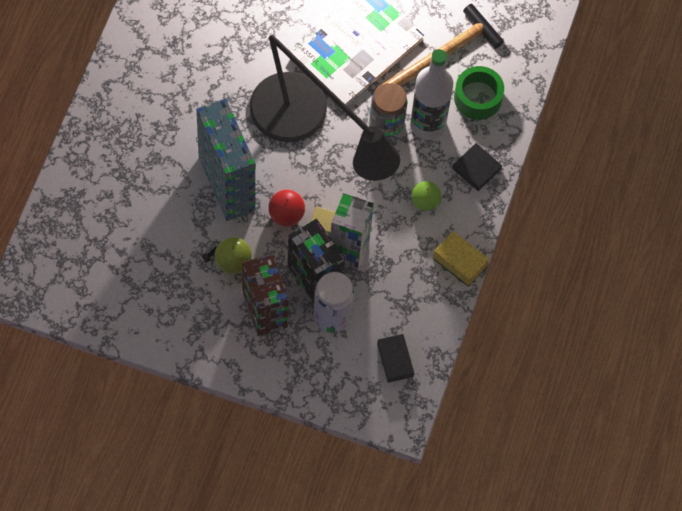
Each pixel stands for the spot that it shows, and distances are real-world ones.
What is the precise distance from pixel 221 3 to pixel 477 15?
54.9cm

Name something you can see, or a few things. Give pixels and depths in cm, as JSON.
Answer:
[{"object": "jar", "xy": [388, 108], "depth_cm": 459.5}, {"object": "hammer", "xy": [455, 44], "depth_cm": 476.0}]

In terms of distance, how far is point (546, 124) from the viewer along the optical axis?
5.595m

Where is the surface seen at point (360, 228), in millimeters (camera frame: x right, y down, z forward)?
(38, -54, 4393)

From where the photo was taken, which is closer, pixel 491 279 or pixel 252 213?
pixel 252 213

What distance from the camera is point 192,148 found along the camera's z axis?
15.312 ft

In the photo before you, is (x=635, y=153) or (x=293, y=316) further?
(x=635, y=153)

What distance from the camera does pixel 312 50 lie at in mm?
4745

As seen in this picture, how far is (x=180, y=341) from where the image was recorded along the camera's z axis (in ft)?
14.748

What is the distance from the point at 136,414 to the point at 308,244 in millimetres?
1013

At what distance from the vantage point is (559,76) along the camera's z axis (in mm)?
5650

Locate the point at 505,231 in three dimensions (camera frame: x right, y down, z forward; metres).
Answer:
(0.402, -0.060, 5.474)

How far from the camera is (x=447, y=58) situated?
15.663 ft

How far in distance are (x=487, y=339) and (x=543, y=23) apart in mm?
890

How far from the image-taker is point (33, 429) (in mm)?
5227

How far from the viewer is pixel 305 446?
523.6 centimetres

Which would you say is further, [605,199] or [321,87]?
[605,199]

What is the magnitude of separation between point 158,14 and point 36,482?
45.44 inches
